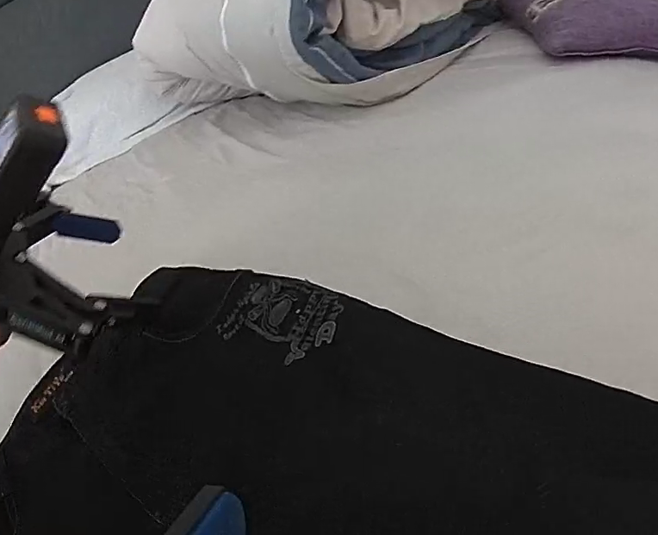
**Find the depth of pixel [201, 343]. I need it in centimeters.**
44.4 centimeters

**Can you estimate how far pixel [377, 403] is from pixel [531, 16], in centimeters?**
104.3 centimeters

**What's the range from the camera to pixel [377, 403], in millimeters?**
349 millimeters

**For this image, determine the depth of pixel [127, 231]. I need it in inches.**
29.2 inches

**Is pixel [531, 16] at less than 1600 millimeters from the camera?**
Yep

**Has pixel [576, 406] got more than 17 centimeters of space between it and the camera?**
Yep

